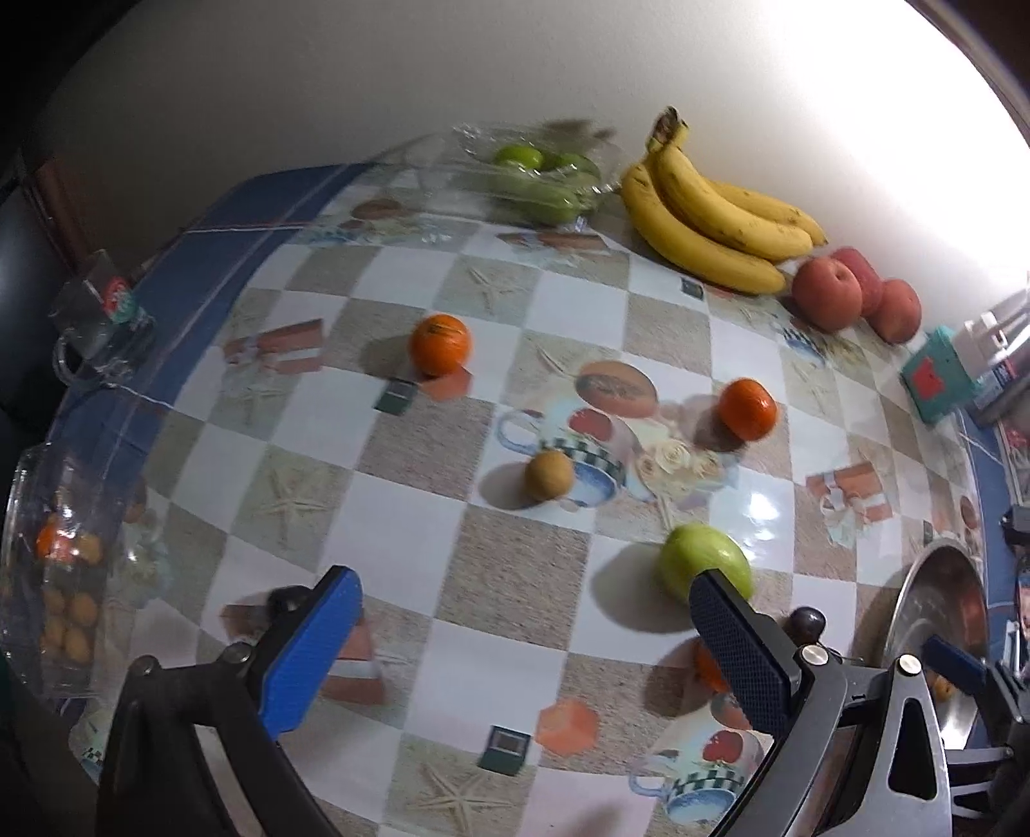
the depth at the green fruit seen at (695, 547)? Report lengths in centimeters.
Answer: 16.4 centimeters.
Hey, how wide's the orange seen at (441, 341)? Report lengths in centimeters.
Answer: 3.6 centimeters.
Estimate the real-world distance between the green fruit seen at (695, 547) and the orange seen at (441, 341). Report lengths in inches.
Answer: 6.7 inches.
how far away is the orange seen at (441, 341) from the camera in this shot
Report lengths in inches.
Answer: 8.3 inches.
